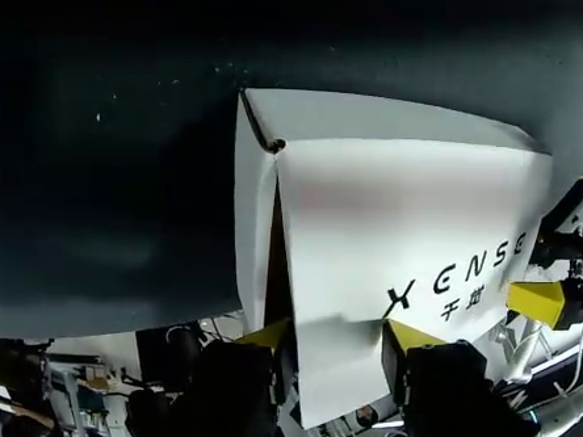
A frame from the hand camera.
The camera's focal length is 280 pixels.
The depth of the surface at column 342, row 173 is 7.3 cm.
The distance separating the surface at column 342, row 173 and the surface at column 544, row 37 is roughly 17.2 cm.
Taking depth into account, the surface at column 293, row 427 and the surface at column 464, row 227 are 95.0 cm apart.
The estimated depth of the surface at column 544, row 37 from the camera is 8.8 cm.
